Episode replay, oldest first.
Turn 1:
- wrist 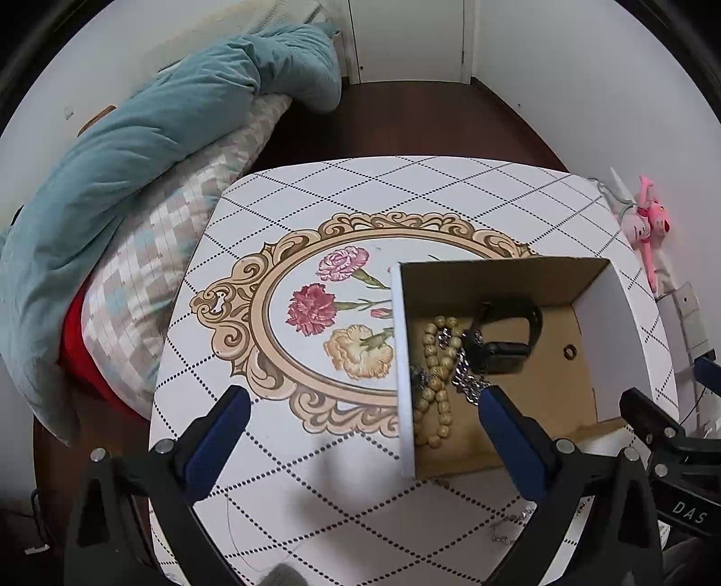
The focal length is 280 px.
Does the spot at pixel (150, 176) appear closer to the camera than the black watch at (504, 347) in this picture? Nope
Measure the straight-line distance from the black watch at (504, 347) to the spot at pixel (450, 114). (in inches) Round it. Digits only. 63
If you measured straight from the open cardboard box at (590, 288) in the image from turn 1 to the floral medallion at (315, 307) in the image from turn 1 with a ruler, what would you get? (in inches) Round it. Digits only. 10
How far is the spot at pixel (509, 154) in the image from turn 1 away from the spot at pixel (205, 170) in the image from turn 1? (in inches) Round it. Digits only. 50
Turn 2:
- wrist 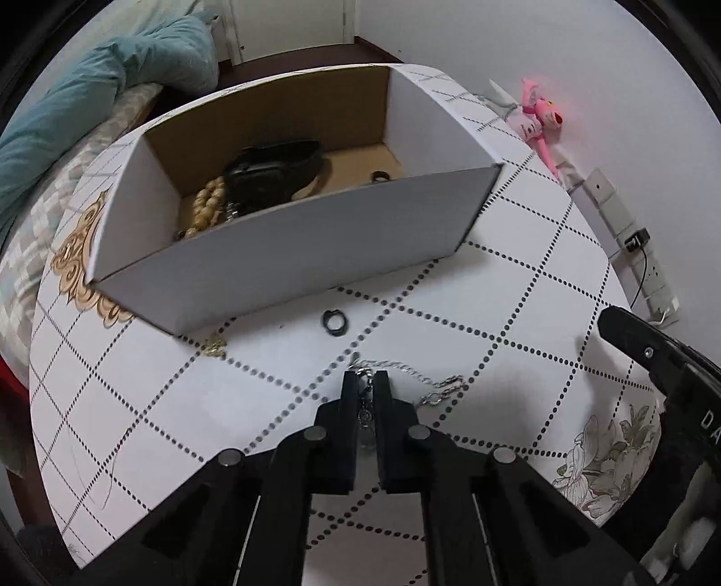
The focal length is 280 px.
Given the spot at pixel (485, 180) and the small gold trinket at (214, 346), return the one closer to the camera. spot at pixel (485, 180)
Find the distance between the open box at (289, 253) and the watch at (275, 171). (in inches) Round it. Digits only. 3
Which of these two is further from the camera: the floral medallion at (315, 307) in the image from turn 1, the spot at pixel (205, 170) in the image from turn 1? spot at pixel (205, 170) in the image from turn 1
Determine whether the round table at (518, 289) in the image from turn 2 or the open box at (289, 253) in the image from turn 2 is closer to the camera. open box
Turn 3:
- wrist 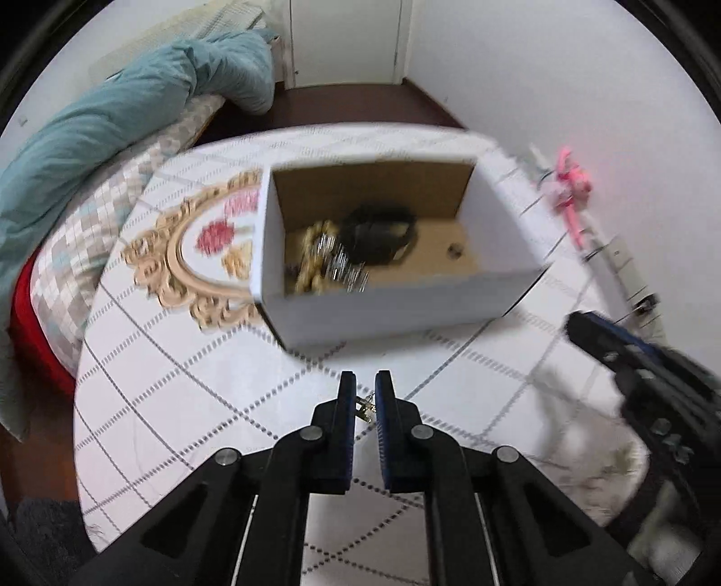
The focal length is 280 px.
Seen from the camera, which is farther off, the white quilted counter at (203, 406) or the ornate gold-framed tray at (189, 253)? ornate gold-framed tray
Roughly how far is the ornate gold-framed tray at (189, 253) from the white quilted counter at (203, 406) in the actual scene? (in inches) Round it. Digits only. 6
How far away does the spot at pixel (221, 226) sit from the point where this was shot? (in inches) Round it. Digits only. 10
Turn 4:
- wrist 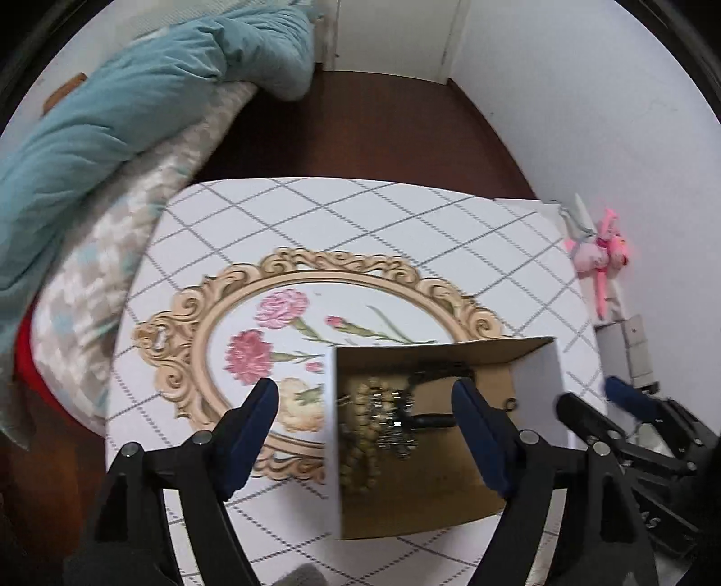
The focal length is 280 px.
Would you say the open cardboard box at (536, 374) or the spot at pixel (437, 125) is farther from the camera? spot at pixel (437, 125)
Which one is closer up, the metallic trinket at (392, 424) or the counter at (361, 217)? metallic trinket
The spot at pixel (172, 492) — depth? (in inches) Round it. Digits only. 6
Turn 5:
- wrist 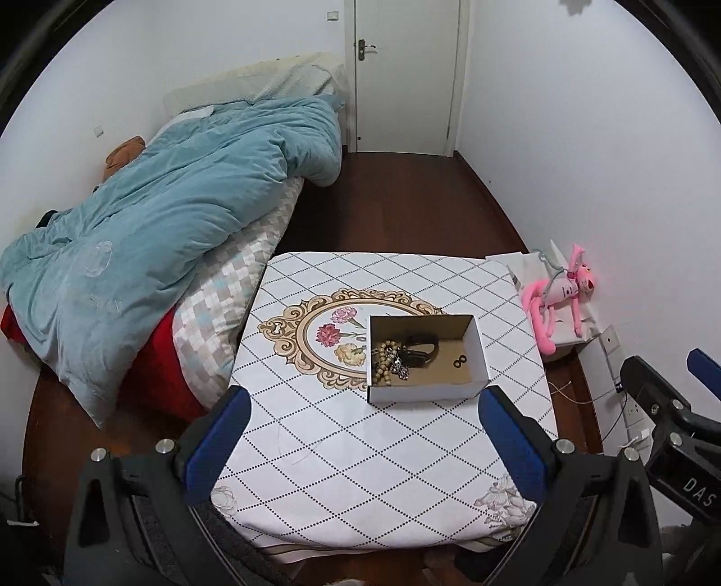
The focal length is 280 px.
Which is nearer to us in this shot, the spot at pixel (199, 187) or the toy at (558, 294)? spot at pixel (199, 187)
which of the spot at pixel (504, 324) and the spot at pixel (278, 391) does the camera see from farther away spot at pixel (504, 324)
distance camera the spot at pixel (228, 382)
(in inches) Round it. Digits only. 18
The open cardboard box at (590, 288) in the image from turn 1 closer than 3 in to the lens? Nope
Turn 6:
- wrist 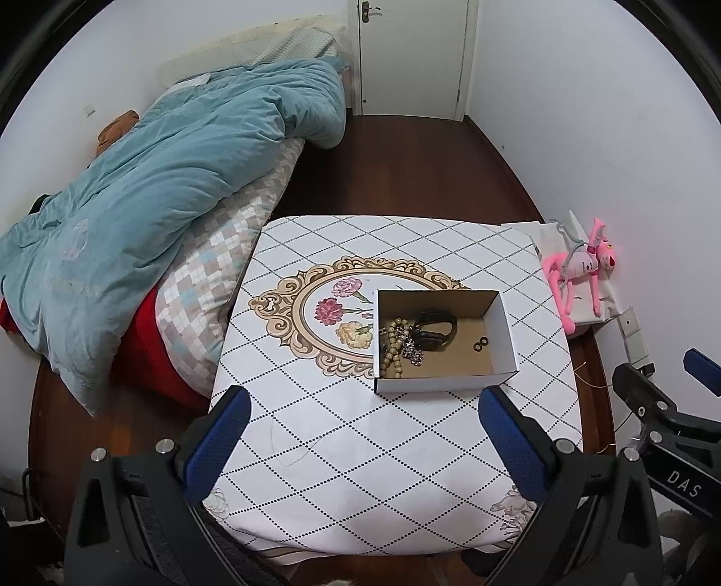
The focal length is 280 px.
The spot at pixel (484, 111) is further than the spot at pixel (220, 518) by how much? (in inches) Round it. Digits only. 49
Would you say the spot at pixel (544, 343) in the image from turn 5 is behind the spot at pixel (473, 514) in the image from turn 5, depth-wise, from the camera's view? Yep
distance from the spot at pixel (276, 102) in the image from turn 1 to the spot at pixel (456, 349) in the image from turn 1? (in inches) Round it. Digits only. 30
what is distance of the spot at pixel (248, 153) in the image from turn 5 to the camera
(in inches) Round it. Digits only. 25
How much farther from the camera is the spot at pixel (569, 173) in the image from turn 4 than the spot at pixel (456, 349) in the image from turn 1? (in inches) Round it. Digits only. 21
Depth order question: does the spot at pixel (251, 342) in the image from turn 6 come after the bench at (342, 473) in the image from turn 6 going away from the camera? Yep
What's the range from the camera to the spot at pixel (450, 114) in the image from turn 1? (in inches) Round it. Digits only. 49
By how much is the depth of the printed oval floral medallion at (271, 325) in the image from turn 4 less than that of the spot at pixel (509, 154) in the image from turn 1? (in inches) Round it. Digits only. 31
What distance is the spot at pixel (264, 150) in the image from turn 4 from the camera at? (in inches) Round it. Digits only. 39
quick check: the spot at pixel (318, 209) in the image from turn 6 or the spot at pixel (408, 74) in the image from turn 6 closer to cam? spot at pixel (318, 209) in the image from turn 6
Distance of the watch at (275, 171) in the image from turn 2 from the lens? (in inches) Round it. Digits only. 5
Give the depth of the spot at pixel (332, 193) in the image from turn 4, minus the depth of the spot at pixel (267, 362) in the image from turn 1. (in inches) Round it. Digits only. 4
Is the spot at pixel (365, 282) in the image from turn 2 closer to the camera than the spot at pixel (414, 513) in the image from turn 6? Yep
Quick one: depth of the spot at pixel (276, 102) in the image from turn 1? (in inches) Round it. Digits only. 22
